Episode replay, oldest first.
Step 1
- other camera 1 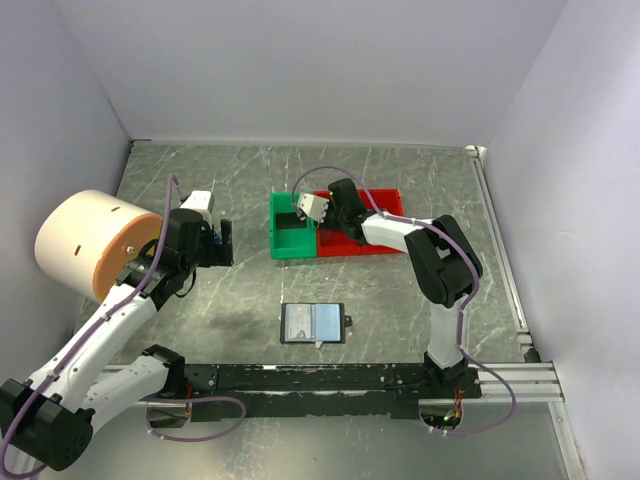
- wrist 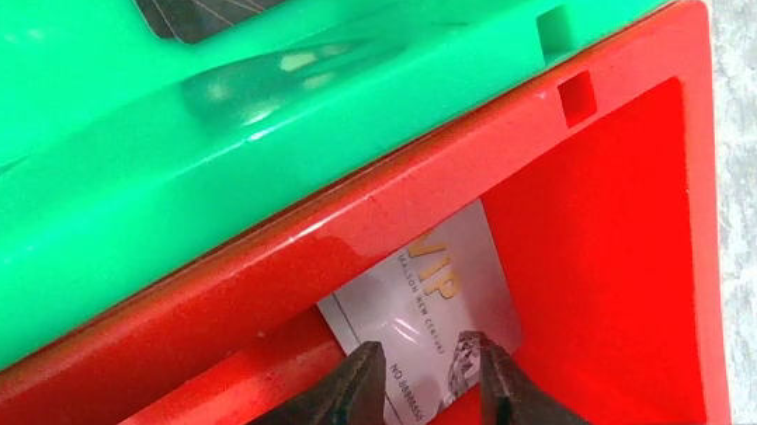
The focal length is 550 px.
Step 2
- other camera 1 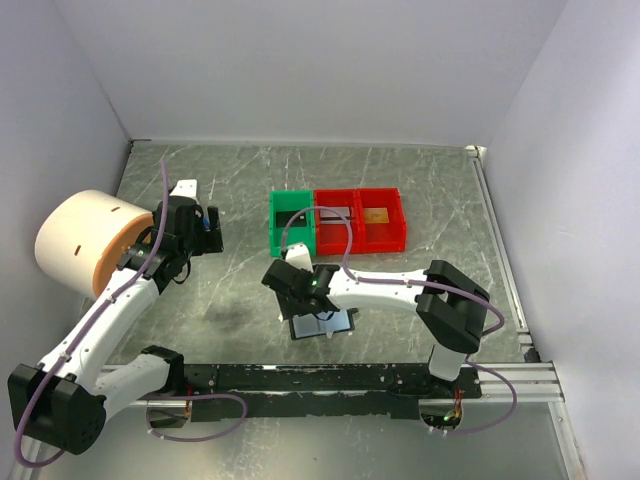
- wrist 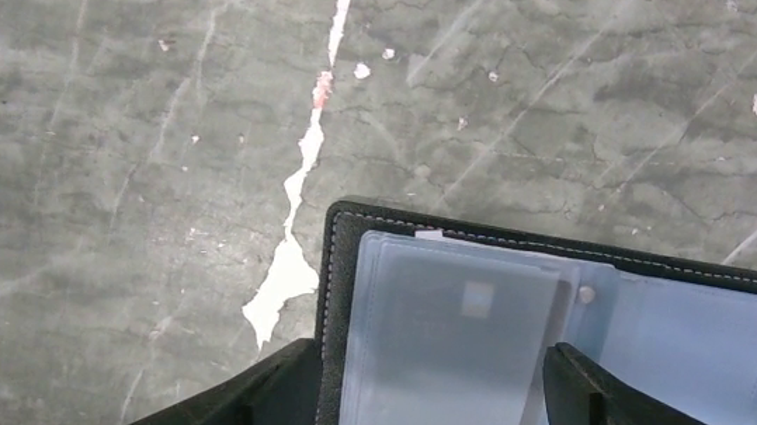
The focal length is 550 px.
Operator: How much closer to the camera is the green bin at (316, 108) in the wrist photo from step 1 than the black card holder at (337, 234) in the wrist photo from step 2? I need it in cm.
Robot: 10.2 cm
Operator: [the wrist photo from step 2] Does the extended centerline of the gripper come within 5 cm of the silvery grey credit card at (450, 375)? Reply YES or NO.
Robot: YES
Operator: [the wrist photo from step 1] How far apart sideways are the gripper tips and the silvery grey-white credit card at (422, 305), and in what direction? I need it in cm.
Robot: 0.6 cm to the left
